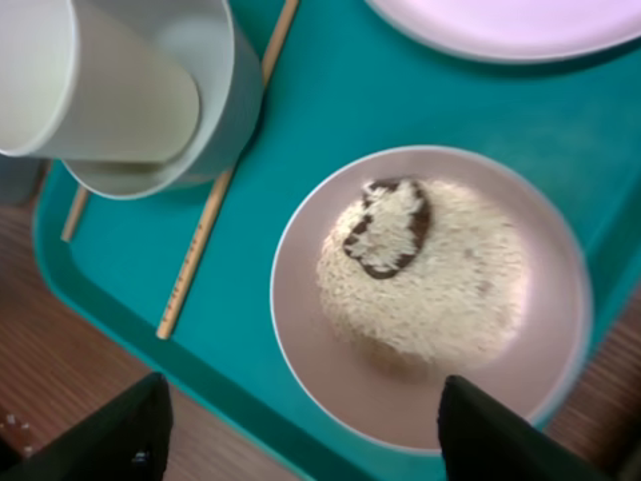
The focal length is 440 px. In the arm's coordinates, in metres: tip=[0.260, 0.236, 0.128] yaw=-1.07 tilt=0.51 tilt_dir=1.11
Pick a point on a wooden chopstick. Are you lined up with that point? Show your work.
Wooden chopstick: pixel (217, 198)
Going straight down, the gripper lands at: (378, 310)
Offset right in the picture ≈ -0.093 m
Offset up in the picture ≈ 0.054 m
Picture right, in the arm's axes = (cos(yaw), sin(yaw)) = (cos(-1.07), sin(-1.07)) = (0.480, -0.877)
Picture up, in the arm's axes = (-sin(yaw), cos(yaw)) = (0.877, 0.480)
Move = offset right × picture right + offset up × picture up = -0.093 × (0.480, -0.877) + 0.054 × (0.877, 0.480) = (0.003, 0.107) m
Goal = tip + move = (0.260, 0.236) + (0.003, 0.107) = (0.263, 0.343) m
Length of the move = √(0.003² + 0.107²) = 0.107 m
Lined up (within 0.02 m)? 0.107 ≥ 0.02, so no
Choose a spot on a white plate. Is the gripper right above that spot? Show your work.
White plate: pixel (496, 31)
Going straight down, the gripper lands at: (378, 310)
Offset right in the picture ≈ 0.051 m
Offset up in the picture ≈ 0.126 m
Picture right, in the arm's axes = (cos(yaw), sin(yaw)) = (cos(-1.07), sin(-1.07)) = (0.480, -0.877)
Picture up, in the arm's axes = (-sin(yaw), cos(yaw)) = (0.877, 0.480)
Move = offset right × picture right + offset up × picture up = 0.051 × (0.480, -0.877) + 0.126 × (0.877, 0.480) = (0.135, 0.016) m
Goal = tip + move = (0.260, 0.236) + (0.135, 0.016) = (0.395, 0.252) m
Length of the move = √(0.135² + 0.016²) = 0.136 m
Lined up (within 0.02 m)? 0.136 ≥ 0.02, so no
